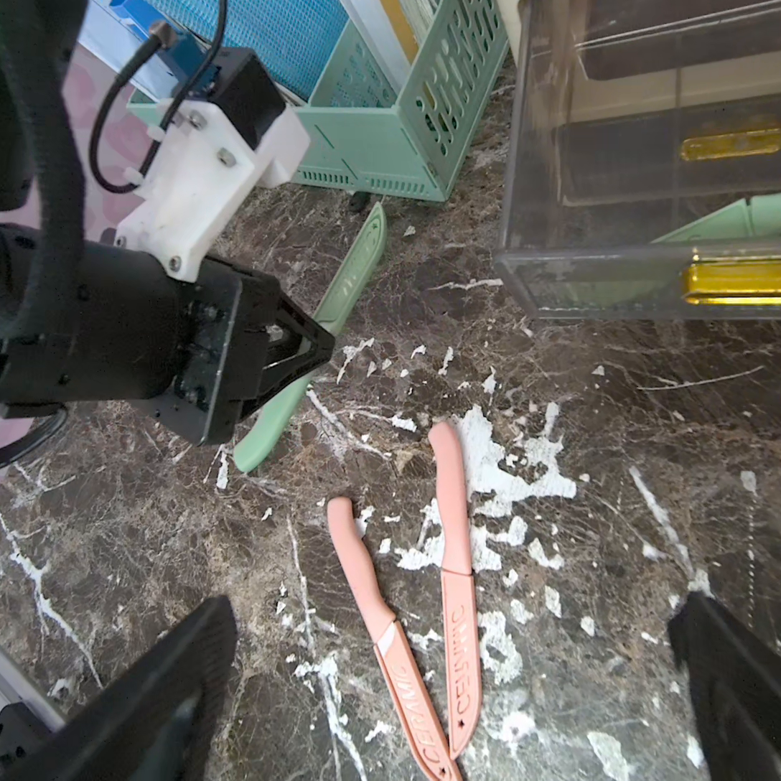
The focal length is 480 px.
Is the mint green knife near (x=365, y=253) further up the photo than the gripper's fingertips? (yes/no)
Yes.
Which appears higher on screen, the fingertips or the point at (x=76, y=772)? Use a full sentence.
In the image, the fingertips appear higher than the point at (x=76, y=772).
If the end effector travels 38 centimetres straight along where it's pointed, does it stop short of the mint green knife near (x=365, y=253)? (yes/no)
no
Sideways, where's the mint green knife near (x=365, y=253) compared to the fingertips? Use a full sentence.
Seen from the wrist camera, the mint green knife near (x=365, y=253) is offset from the fingertips by 5.7 centimetres to the left.
